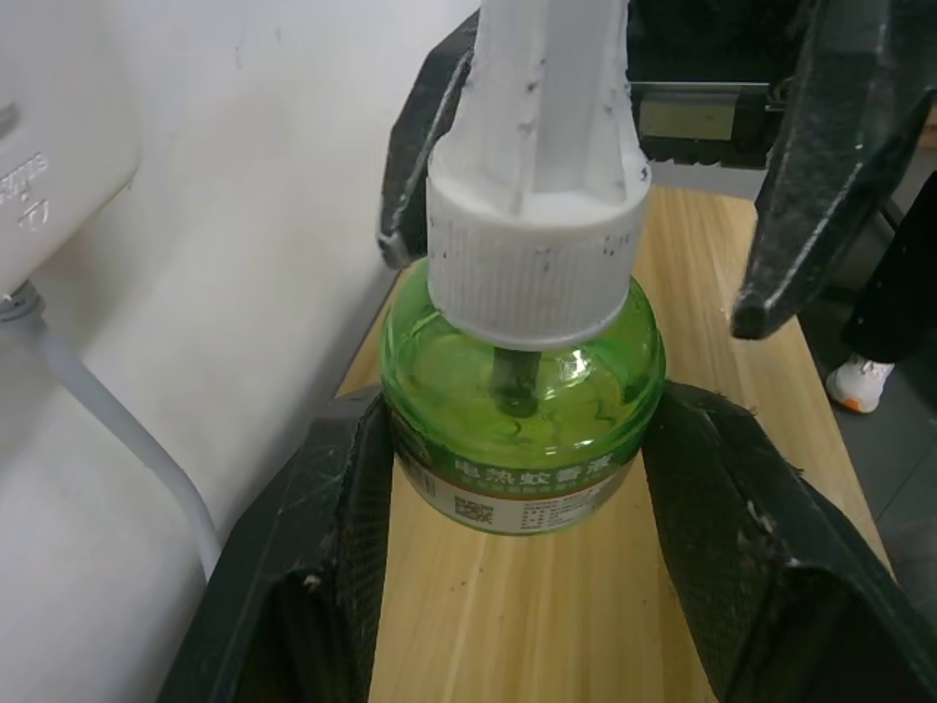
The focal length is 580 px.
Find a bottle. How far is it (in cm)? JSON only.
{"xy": [521, 347], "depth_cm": 6.7}
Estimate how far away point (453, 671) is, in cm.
21.6
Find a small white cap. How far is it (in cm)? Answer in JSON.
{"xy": [538, 183], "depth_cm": 5.7}
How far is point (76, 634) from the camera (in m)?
0.185
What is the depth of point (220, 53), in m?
0.196
